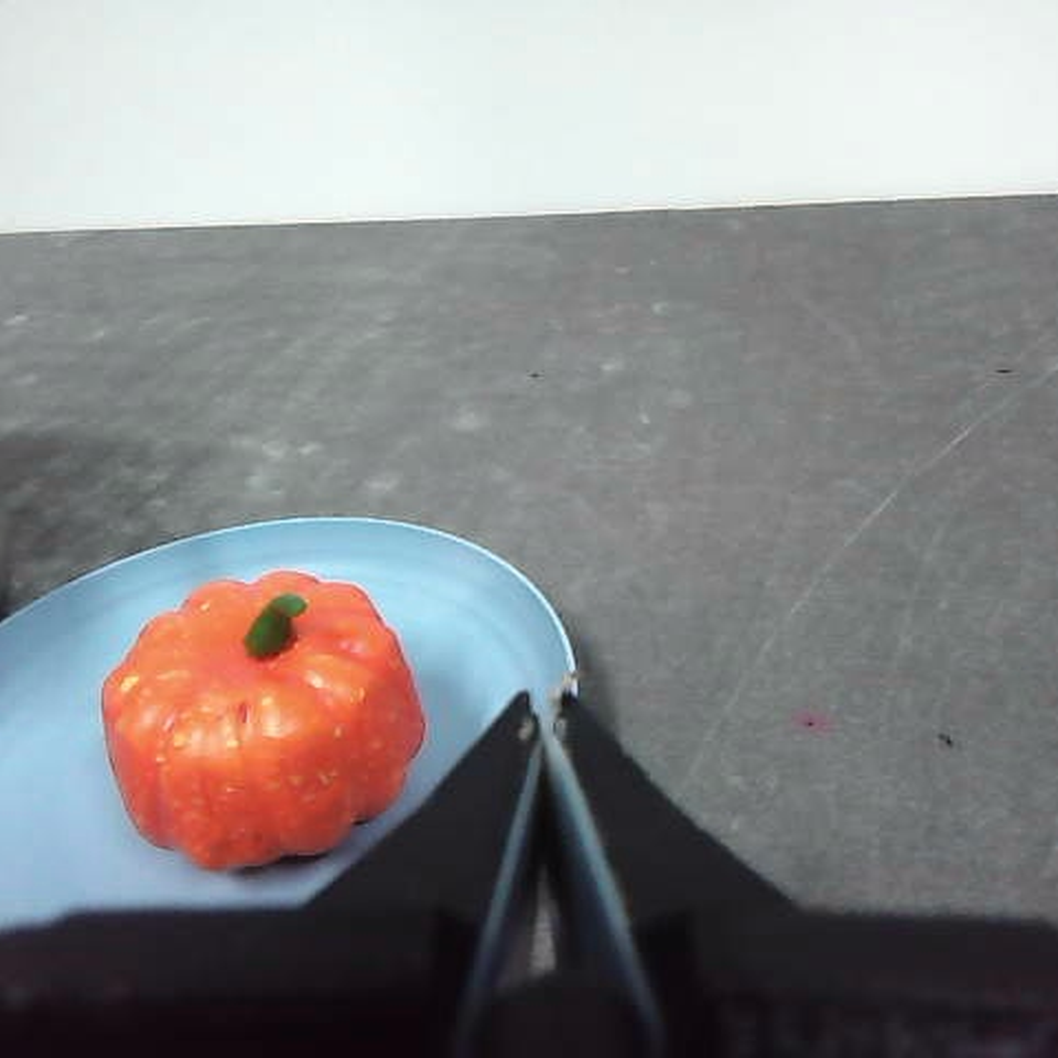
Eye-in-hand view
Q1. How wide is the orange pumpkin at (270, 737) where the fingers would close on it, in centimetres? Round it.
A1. Approximately 7 centimetres

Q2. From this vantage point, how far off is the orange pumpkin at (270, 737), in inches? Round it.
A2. Approximately 9 inches

